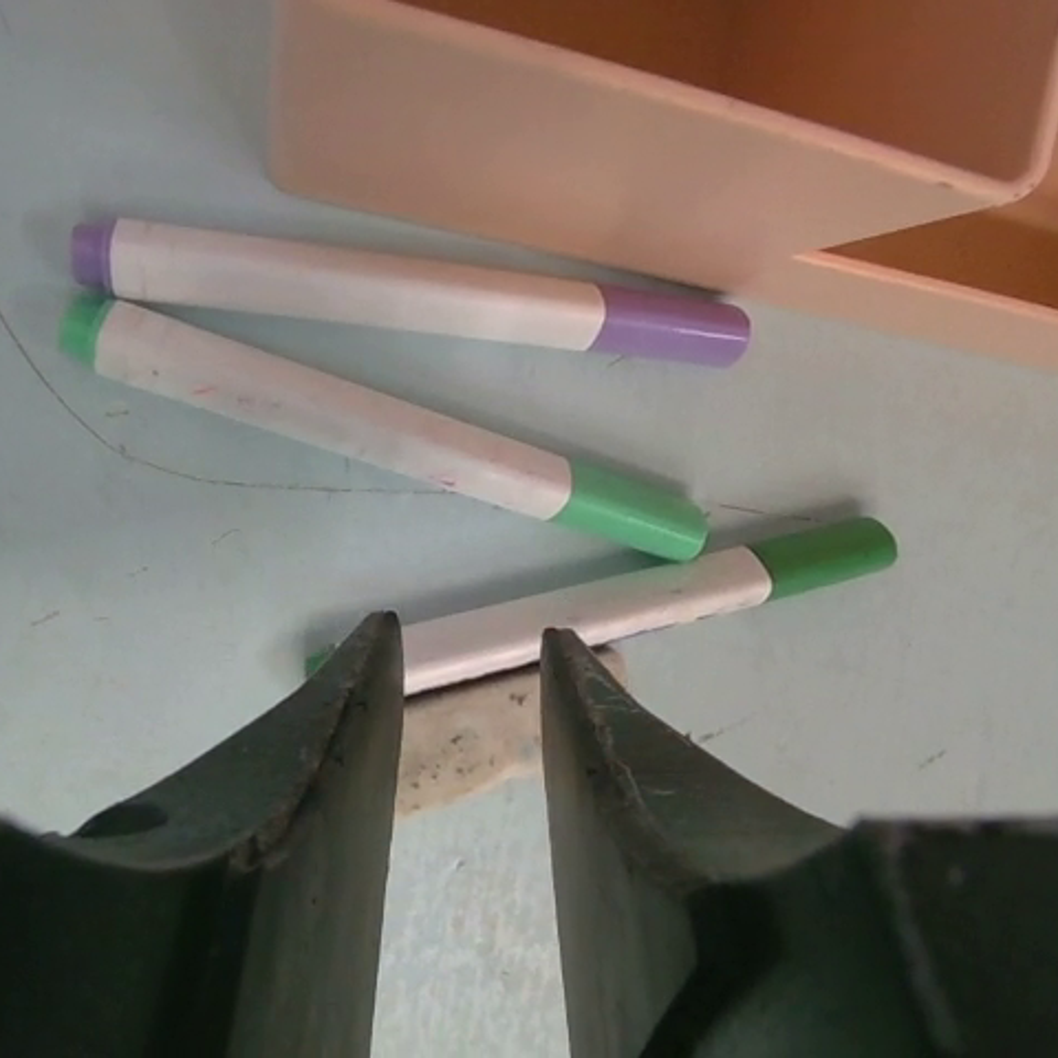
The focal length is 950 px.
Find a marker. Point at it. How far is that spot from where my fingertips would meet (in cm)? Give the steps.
Where the fingertips would meet: pixel (464, 645), depth ≈ 14.9 cm
Marker: pixel (148, 263), depth ≈ 15.5 cm
Forward = object depth - fingertip depth = 15.5 - 14.9 = 0.6 cm
Right of the fingertips ≈ -5.2 cm
Down from the fingertips ≈ -6.2 cm
Total distance = √(forward² + right² + down²) = √(0.6² + (-5.2)² + (-6.2)²) = 8.1 cm
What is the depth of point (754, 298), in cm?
18.7
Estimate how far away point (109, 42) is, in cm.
15.9
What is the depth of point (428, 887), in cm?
19.4
